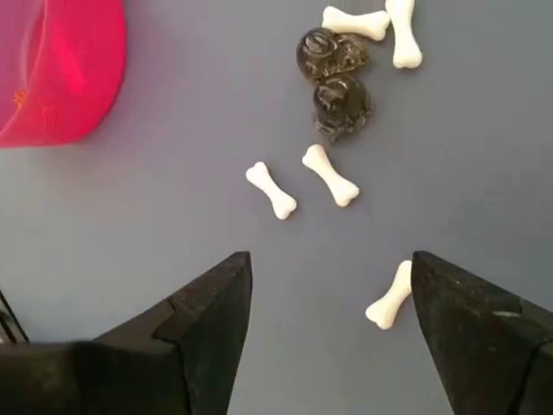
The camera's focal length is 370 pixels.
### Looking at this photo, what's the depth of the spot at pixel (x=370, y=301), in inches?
5.1 inches.

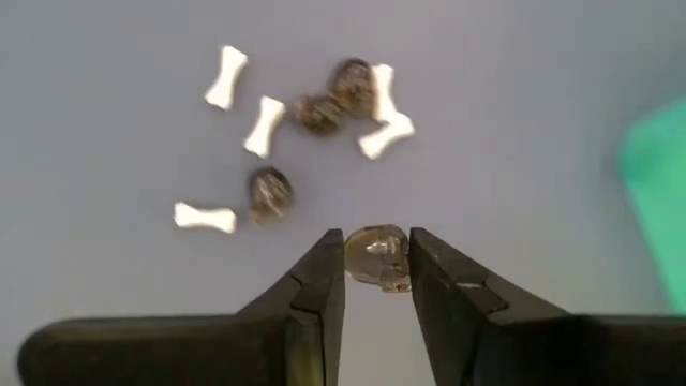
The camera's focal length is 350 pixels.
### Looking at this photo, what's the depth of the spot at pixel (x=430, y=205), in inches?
6.6 inches.

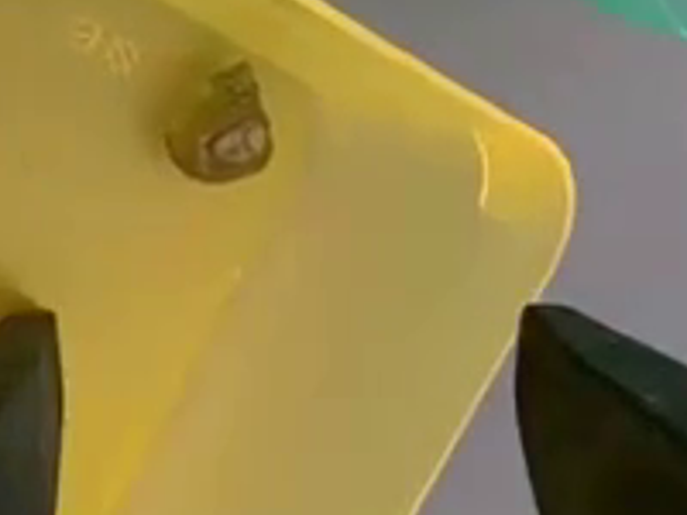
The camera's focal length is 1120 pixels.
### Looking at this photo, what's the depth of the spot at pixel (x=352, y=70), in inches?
7.8 inches.

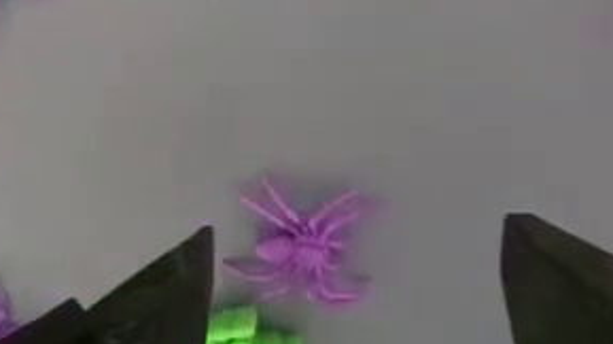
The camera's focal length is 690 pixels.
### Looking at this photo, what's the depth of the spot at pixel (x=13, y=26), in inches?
5.2 inches.

